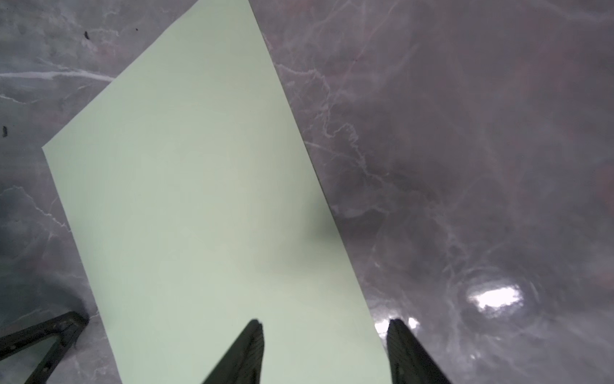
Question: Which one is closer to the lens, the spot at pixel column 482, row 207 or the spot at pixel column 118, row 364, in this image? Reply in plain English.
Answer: The nearer one is the spot at pixel column 482, row 207.

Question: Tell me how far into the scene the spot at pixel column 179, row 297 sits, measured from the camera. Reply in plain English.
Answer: 0.167 meters.

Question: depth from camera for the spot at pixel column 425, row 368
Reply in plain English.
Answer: Its depth is about 0.058 meters.

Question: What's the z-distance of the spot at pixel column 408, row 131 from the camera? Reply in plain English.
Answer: The camera is 0.108 meters from the spot at pixel column 408, row 131.

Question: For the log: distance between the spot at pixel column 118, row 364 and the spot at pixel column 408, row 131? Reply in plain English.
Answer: It's about 0.261 meters.

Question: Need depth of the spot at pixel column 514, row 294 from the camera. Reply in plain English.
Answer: I'd estimate 0.097 meters.

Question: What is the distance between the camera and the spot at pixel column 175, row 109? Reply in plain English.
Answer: 0.157 meters, roughly.

